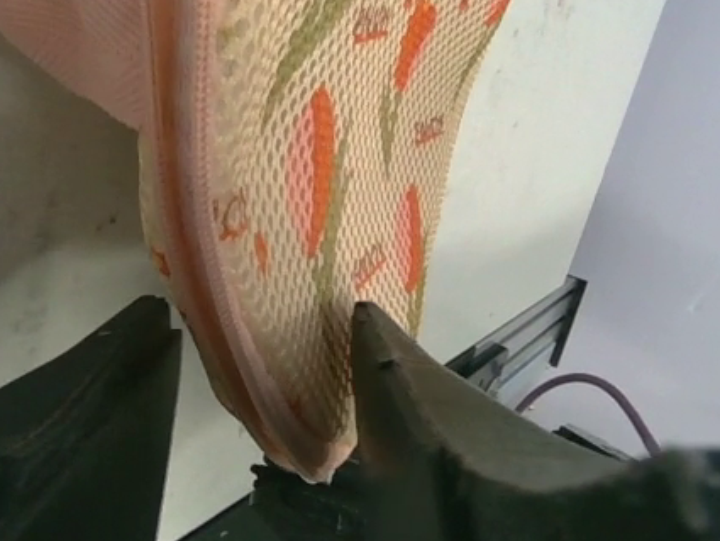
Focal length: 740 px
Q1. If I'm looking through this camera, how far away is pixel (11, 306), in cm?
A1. 15.6 centimeters

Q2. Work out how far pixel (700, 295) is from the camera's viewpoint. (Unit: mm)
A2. 667 millimeters

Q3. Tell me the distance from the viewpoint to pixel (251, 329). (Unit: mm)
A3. 118 millimeters

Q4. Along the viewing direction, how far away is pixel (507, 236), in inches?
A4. 18.3 inches

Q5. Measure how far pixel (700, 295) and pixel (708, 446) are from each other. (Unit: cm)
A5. 13.5 centimeters

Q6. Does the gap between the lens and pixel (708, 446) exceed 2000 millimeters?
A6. no

